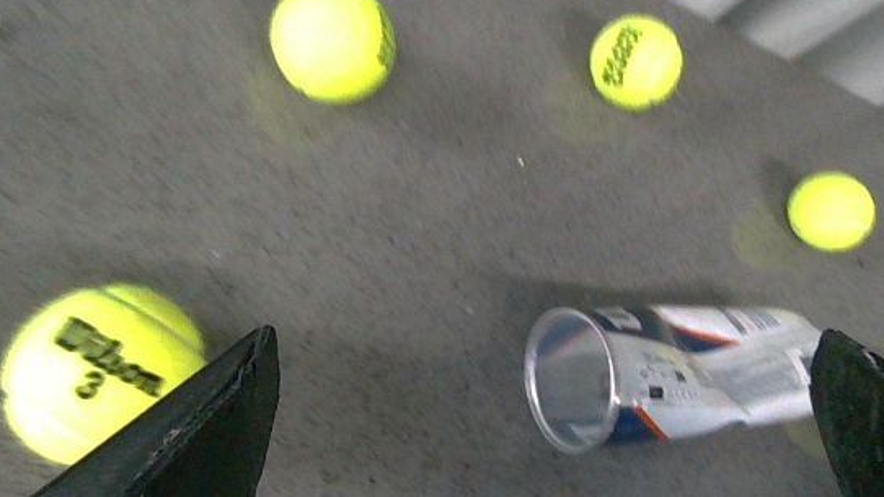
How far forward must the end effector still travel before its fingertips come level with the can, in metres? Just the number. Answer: 0.188
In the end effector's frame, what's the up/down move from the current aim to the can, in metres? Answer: down by 0.182
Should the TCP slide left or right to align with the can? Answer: right
